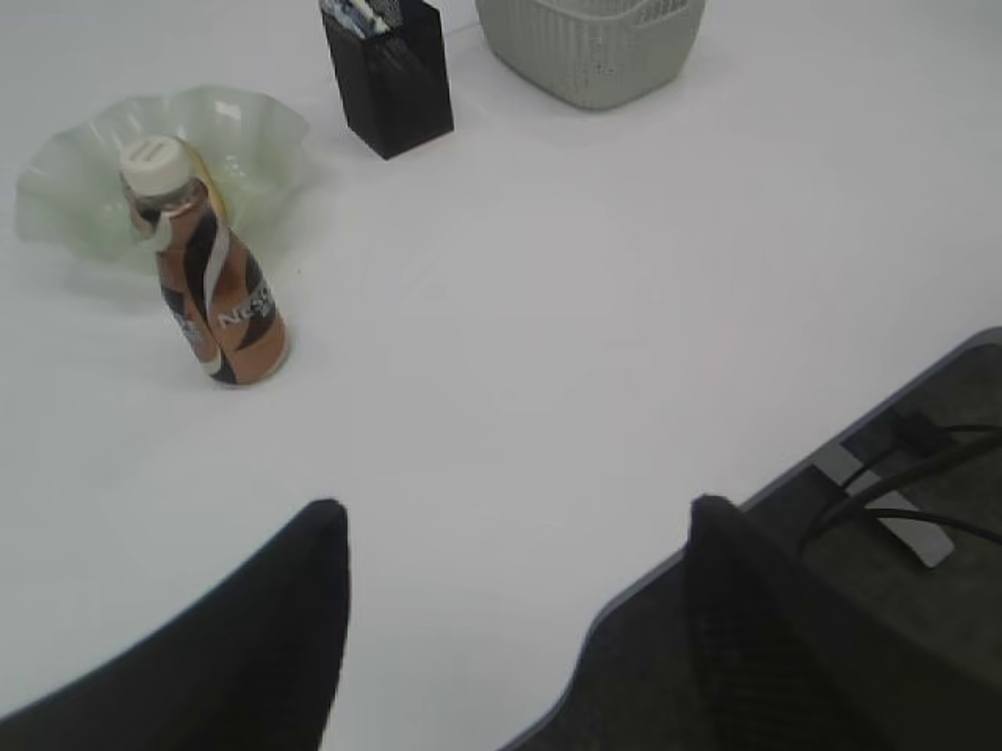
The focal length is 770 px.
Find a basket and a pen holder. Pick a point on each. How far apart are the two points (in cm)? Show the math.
Basket: pixel (597, 53), depth ≈ 63.9 cm
Pen holder: pixel (392, 74), depth ≈ 61.5 cm
Offset across the image ≈ 16.8 cm
Depth offset = 63.9 - 61.5 = 2.4 cm
Distance = sqrt(offset across the image^2 + depth offset^2) = sqrt(16.8^2 + 2.4^2) = 17.0 cm
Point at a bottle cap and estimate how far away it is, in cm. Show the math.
Pixel: (154, 165)
Edges: (125, 181), (184, 151)
Apparent size = sqrt((184 - 125)^2 + (181 - 151)^2) = 66 px
Physical size ≈ 3.2 cm
Distance = focal length * physical size / apparent size = 770 * 3.2 / 66 = 37.3 cm
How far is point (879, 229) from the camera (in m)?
0.565
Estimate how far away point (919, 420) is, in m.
1.249
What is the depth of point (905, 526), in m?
1.137
